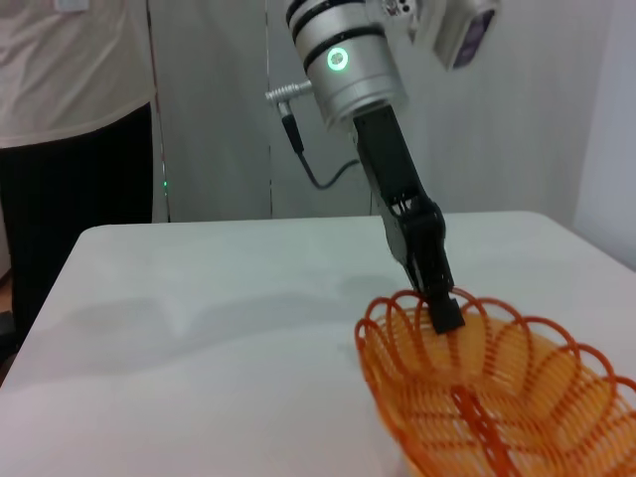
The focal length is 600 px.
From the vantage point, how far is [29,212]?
1.034 m

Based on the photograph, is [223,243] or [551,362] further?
[223,243]

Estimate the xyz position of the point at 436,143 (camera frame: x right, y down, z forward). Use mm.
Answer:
(243, -210, 1307)

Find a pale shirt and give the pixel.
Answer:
(70, 70)

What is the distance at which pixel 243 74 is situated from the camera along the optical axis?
171.0 cm

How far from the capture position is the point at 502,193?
3.326 ft

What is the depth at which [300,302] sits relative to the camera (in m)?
0.573

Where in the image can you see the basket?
(497,398)

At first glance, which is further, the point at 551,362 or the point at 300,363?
the point at 300,363

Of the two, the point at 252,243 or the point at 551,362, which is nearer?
the point at 551,362

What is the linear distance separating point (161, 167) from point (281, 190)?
373 millimetres

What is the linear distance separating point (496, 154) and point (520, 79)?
0.450 feet

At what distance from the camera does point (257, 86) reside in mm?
1736

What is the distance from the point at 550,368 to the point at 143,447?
273 millimetres

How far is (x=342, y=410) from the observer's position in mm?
429

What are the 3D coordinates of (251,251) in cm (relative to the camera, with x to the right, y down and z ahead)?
(-8.2, 1.3, 67.6)

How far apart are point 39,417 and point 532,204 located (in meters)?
0.743

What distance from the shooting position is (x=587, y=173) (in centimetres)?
77.9

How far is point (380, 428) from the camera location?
415 mm
